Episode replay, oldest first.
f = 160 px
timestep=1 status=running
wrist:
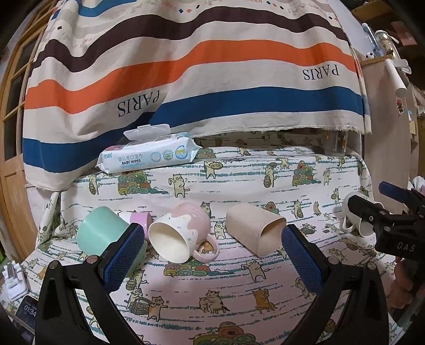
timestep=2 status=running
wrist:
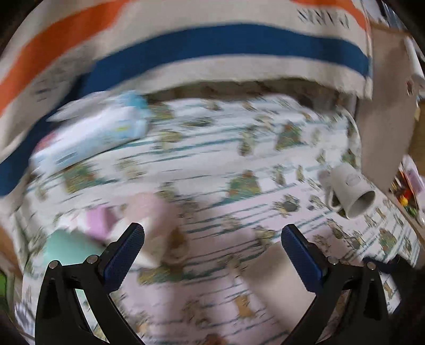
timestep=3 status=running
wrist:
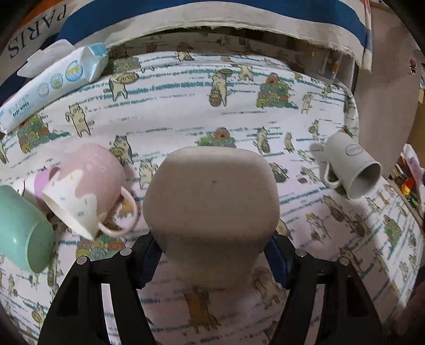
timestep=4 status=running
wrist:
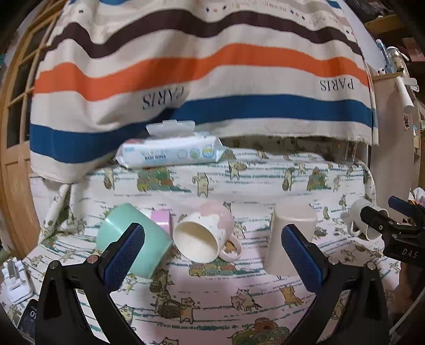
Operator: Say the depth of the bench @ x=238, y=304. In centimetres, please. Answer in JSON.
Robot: {"estimate_cm": 16.0}
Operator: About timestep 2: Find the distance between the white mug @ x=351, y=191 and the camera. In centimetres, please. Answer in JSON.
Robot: {"estimate_cm": 23.0}
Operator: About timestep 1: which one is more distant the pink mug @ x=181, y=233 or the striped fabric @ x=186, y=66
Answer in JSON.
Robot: {"estimate": "striped fabric"}
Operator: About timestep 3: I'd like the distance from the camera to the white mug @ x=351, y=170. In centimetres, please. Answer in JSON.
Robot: {"estimate_cm": 18.3}
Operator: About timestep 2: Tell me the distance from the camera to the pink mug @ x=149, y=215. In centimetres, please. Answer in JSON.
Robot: {"estimate_cm": 20.1}
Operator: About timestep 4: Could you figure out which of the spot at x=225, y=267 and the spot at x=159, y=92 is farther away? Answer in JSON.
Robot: {"estimate": "spot at x=159, y=92"}
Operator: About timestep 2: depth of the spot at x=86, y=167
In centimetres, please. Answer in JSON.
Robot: {"estimate_cm": 19.9}
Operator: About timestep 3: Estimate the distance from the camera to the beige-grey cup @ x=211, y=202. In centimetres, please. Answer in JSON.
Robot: {"estimate_cm": 7.0}
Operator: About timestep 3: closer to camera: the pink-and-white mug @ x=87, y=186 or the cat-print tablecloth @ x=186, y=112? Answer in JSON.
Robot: {"estimate": "pink-and-white mug"}
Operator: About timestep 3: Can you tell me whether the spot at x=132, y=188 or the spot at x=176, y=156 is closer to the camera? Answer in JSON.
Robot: {"estimate": "spot at x=176, y=156"}
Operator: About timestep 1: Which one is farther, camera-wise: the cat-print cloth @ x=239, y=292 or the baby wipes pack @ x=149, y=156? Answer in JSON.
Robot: {"estimate": "baby wipes pack"}
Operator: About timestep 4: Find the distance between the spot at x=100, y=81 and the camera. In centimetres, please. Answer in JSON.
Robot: {"estimate_cm": 23.3}
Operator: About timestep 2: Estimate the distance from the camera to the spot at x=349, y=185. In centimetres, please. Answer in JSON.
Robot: {"estimate_cm": 24.0}
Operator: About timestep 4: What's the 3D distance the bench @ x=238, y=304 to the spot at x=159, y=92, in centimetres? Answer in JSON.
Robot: {"estimate_cm": 39.9}
